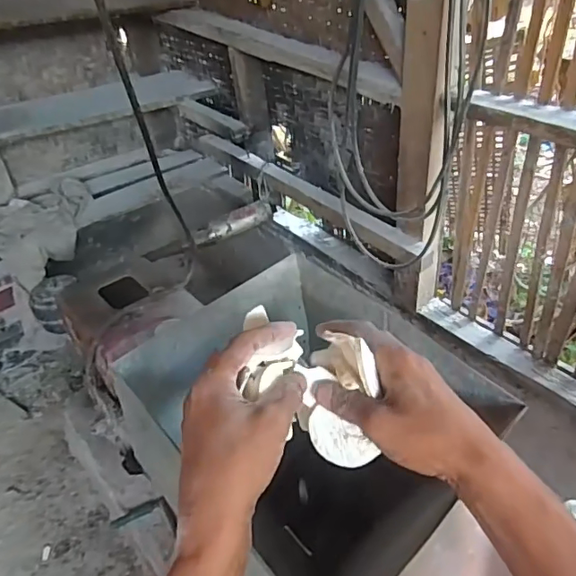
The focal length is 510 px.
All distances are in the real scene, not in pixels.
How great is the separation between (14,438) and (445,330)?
4.630ft

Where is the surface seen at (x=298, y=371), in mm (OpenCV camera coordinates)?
(11, 63, 410)

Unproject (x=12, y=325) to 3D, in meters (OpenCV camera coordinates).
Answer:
(-0.887, 0.108, 1.803)

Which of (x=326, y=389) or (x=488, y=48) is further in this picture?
(x=488, y=48)

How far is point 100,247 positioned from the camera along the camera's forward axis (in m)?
2.224

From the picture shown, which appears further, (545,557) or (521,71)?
(521,71)

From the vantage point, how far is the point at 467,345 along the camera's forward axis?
133.6cm

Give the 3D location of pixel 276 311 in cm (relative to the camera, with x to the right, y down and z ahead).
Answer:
(-0.9, 2.2, 55.9)

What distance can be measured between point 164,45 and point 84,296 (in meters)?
1.163

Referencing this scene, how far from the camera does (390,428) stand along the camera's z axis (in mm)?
348

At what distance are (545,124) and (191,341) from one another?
0.749 meters

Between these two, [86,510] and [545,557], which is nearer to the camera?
[545,557]

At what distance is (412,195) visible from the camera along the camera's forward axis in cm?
115.8

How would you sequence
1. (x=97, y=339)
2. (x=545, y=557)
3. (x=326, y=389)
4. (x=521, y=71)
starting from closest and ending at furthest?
1. (x=545, y=557)
2. (x=326, y=389)
3. (x=521, y=71)
4. (x=97, y=339)

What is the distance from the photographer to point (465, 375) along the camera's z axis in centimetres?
43.5

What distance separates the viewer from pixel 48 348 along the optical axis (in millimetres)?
1889

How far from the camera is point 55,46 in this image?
1.811m

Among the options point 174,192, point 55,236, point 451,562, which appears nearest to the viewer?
point 451,562

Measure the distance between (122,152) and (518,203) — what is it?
1.625 m

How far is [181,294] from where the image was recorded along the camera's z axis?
1.246 meters

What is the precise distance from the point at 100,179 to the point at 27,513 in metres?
1.063

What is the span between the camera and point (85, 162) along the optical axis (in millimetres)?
2088

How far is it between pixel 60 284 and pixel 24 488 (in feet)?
2.281
